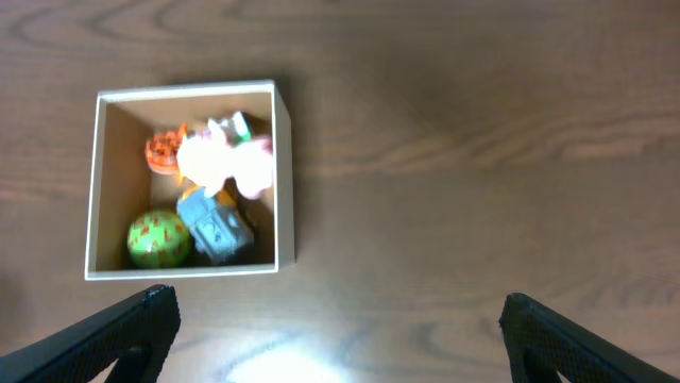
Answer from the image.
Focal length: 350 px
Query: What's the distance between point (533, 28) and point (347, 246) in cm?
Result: 37.8 centimetres.
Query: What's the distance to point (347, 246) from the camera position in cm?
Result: 41.9 centimetres.
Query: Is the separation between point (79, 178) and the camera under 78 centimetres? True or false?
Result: True.
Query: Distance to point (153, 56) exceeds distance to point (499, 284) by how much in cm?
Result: 7.0 centimetres.
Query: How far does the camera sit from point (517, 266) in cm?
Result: 40.5 centimetres.
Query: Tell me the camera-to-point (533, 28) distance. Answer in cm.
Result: 45.4 centimetres.
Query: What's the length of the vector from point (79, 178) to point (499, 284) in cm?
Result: 54.8 centimetres.
